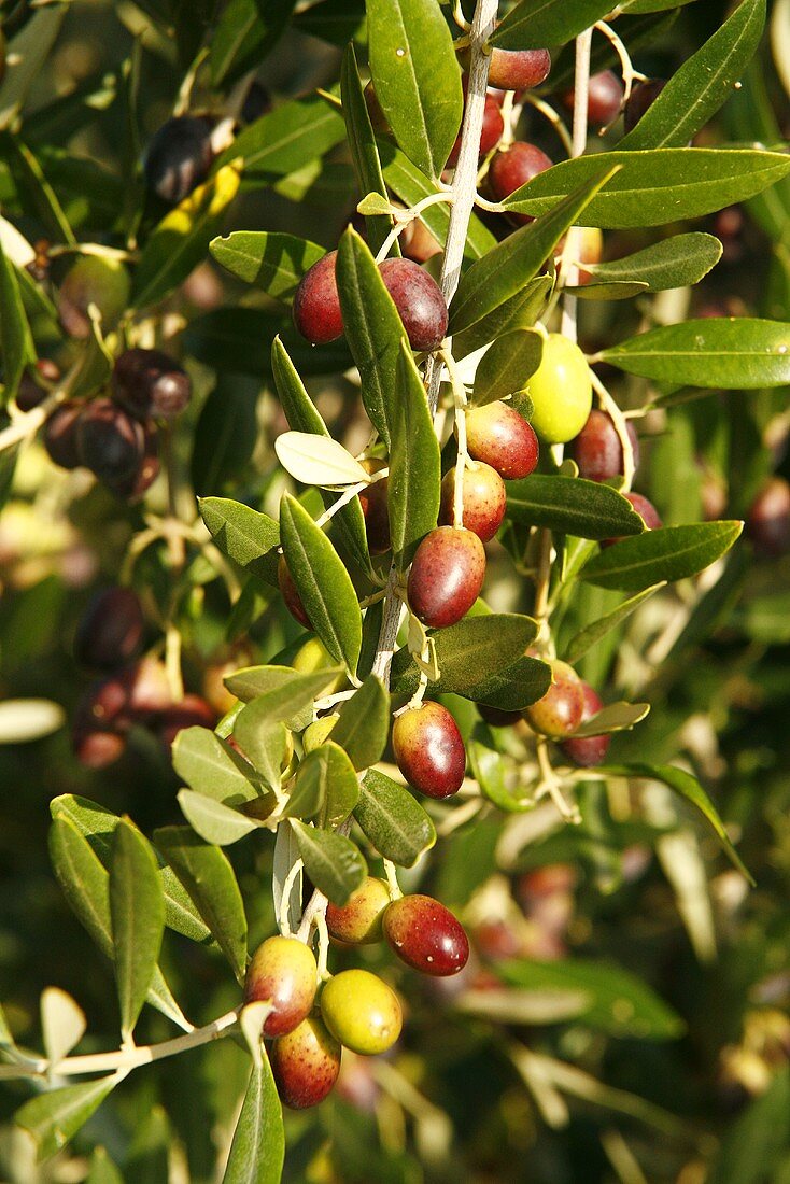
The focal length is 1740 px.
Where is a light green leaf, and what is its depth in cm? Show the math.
Pixel: (411, 462)
Edge pixels: (401, 341), (407, 566)
Size in the image = sqrt((407 - 401)^2 + (566 - 341)^2) = 225 px
Physical size ≈ 3.9 cm
Depth = focal length * physical size / size in the image = 1740 * 3.9 / 225 = 30.2 cm
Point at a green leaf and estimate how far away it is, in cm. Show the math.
Pixel: (316, 425)
Edge pixels: (273, 340), (368, 569)
Size in the image = sqrt((368 - 273)^2 + (569 - 340)^2) = 248 px
Physical size ≈ 4.7 cm
Depth = focal length * physical size / size in the image = 1740 * 4.7 / 248 = 33.0 cm
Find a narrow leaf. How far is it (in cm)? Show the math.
Pixel: (136, 919)
Edge pixels: (128, 1038), (132, 827)
Size in the image = sqrt((132 - 128)^2 + (1038 - 827)^2) = 211 px
Physical size ≈ 3.8 cm
Depth = focal length * physical size / size in the image = 1740 * 3.8 / 211 = 31.3 cm
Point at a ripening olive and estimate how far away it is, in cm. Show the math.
Pixel: (561, 391)
Edge pixels: (558, 442), (562, 335)
Size in the image = sqrt((562 - 558)^2 + (442 - 335)^2) = 107 px
Physical size ≈ 2.2 cm
Depth = focal length * physical size / size in the image = 1740 * 2.2 / 107 = 35.8 cm
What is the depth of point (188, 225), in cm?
41.9
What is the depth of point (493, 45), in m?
0.329
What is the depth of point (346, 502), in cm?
32.3
